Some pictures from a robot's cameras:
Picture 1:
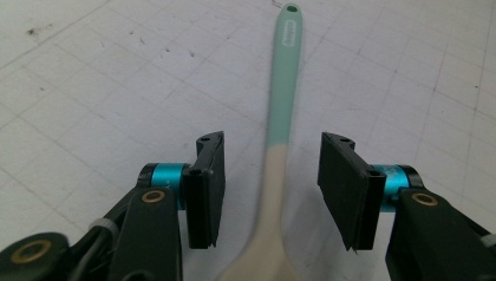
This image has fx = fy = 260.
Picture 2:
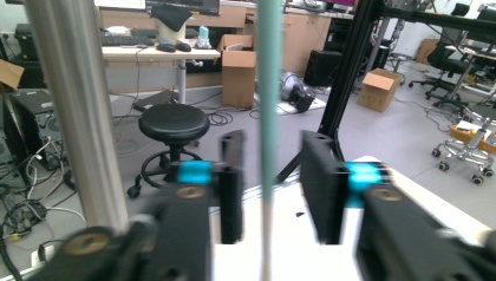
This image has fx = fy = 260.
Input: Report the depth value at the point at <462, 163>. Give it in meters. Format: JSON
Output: {"answer_m": 2.075}
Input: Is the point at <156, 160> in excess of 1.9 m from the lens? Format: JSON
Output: {"answer": false}
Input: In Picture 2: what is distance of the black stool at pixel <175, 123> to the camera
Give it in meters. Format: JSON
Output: {"answer_m": 1.132}
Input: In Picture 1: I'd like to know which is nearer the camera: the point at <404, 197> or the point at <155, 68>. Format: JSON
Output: {"answer": "point at <404, 197>"}
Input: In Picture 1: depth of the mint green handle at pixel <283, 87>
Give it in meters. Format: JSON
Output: {"answer_m": 0.135}
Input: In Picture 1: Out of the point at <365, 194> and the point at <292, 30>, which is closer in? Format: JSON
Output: {"answer": "point at <365, 194>"}
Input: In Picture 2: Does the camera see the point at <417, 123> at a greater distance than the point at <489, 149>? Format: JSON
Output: {"answer": true}
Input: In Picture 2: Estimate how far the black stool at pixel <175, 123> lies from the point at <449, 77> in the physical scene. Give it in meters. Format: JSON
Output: {"answer_m": 4.275}
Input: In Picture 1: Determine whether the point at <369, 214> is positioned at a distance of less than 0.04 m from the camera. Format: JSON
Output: {"answer": false}
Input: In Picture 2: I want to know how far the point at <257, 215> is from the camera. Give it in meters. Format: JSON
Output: {"answer_m": 0.477}
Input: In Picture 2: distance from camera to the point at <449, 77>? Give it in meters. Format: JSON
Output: {"answer_m": 3.734}
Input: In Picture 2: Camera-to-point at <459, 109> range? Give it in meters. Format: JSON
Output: {"answer_m": 3.179}
